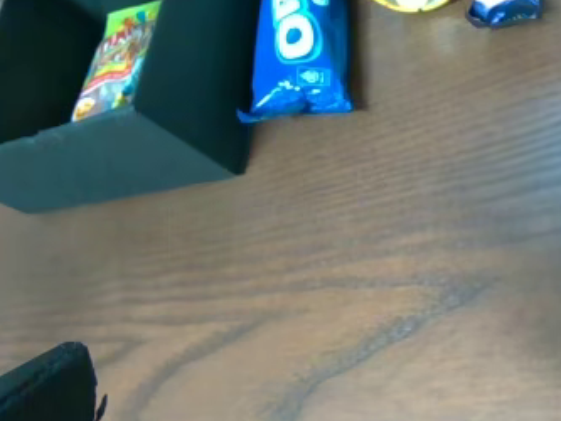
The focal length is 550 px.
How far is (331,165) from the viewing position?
0.921ft

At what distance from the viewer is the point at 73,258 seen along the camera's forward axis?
1.251ft

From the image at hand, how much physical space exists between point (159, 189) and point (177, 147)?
66mm

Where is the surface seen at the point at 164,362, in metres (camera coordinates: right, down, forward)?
(-0.059, 0.079, 0.298)

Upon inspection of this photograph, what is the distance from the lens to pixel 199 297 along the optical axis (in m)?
0.301

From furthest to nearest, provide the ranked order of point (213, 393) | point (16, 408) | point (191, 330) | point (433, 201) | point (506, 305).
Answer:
point (191, 330) > point (213, 393) > point (433, 201) > point (506, 305) > point (16, 408)

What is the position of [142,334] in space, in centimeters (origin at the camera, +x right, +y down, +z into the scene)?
(-7.4, 6.7, 31.5)

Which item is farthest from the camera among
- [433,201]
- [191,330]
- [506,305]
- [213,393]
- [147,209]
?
[147,209]

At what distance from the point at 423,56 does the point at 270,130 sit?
0.318ft

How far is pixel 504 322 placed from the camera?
0.657ft

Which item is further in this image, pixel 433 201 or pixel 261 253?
pixel 261 253

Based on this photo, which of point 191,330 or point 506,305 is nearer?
point 506,305

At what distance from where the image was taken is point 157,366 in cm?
29.9

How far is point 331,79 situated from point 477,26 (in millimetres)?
75

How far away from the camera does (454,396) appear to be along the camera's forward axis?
0.664ft

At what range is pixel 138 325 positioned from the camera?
1.048 ft

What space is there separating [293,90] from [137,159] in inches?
3.78

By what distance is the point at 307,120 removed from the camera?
0.303 m

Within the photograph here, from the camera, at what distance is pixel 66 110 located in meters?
0.437

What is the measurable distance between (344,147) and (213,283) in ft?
0.329

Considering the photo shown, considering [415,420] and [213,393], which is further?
[213,393]

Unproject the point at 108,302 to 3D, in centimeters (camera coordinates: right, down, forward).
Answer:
(-10.0, 5.4, 34.3)

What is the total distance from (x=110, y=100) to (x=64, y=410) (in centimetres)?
32.9
